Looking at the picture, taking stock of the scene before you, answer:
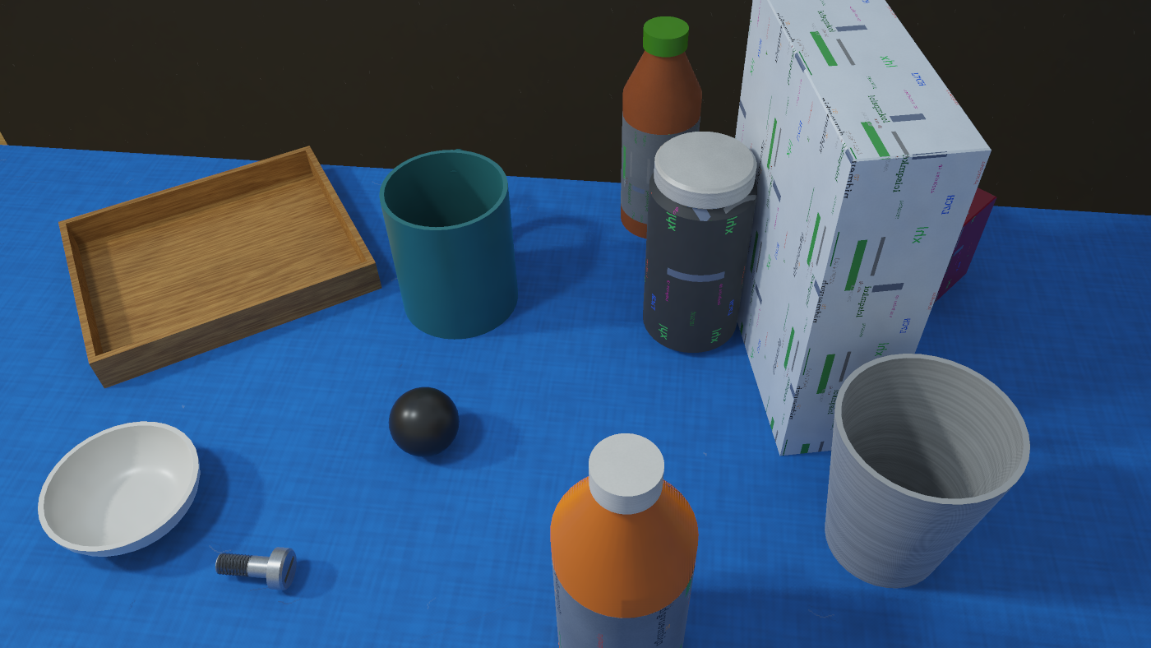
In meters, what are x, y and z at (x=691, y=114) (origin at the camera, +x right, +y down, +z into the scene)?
(0.080, -0.144, 0.629)

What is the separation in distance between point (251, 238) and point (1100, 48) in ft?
2.92

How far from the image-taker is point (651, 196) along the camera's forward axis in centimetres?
54.8

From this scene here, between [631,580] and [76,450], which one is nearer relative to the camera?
[631,580]

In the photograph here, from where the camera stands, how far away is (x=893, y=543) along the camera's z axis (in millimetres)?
458

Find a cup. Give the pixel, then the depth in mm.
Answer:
(921,451), 510 mm

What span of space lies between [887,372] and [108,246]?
0.58 metres

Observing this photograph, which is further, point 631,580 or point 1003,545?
point 1003,545

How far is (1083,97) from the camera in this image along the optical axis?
1.02 metres

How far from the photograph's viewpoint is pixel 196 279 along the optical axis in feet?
2.23

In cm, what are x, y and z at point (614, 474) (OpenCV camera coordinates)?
(1.5, 5.9, 35.8)

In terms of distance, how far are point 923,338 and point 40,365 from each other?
23.92 inches

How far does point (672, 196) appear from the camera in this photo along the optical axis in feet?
1.74

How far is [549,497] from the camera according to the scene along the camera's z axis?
0.55 metres

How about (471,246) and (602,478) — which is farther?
(471,246)

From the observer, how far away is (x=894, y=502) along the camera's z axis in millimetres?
428

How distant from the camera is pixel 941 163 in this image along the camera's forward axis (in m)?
0.41

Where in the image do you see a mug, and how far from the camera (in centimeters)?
[454,260], 58.2 centimeters

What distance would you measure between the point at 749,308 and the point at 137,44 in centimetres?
90.8
